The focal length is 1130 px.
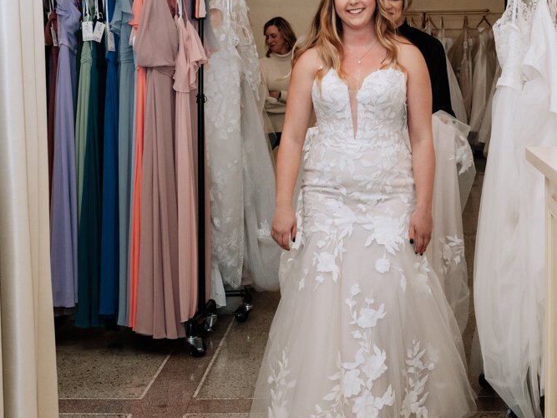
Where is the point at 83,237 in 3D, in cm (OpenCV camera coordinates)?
(-83, 12, 492)

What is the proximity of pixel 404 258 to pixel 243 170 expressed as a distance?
2.11 metres

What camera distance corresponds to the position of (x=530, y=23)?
376 centimetres

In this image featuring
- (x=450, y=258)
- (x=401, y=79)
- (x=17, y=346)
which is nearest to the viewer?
(x=17, y=346)

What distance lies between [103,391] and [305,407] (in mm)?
1148

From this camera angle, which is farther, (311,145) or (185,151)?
(185,151)

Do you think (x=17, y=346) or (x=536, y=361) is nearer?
(x=17, y=346)

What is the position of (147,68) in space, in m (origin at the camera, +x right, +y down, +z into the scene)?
(-0.54, -0.58, 4.75)

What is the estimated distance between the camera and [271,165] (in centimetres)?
594

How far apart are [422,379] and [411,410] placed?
0.36ft

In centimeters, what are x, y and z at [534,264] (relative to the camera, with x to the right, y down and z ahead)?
(86, 19, 373)

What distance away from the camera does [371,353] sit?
140 inches

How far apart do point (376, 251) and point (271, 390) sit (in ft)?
1.86

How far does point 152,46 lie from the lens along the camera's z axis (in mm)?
4690

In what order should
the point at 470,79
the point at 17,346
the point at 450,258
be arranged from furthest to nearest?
the point at 470,79 → the point at 450,258 → the point at 17,346

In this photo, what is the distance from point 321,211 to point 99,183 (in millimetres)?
1488

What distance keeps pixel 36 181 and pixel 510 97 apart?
1.75 m

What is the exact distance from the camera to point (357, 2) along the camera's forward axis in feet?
12.0

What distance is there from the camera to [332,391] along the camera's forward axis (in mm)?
3517

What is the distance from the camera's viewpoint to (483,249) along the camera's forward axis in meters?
3.87

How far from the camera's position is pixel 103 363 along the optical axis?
15.7 ft

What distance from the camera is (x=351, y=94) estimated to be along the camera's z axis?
371 cm
